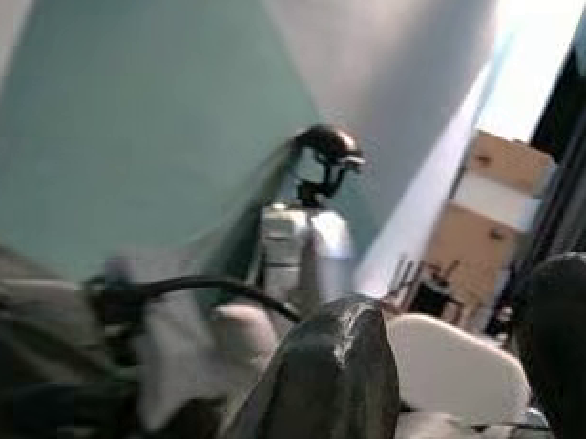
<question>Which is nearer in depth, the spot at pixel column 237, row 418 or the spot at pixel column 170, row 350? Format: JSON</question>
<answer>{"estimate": "spot at pixel column 237, row 418"}</answer>
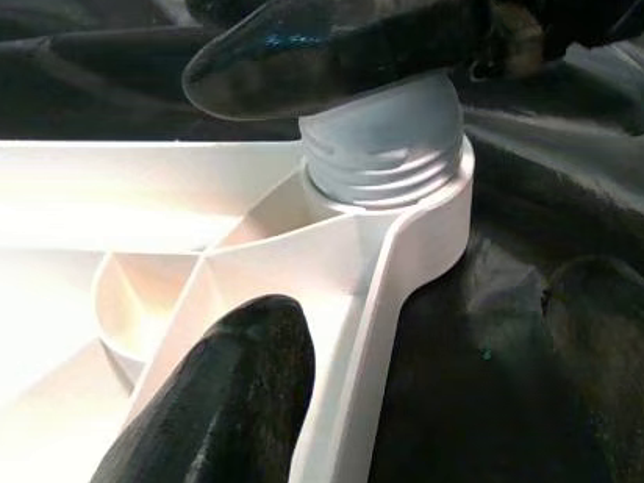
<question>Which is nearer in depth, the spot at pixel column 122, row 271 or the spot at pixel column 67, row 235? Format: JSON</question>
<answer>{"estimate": "spot at pixel column 122, row 271"}</answer>
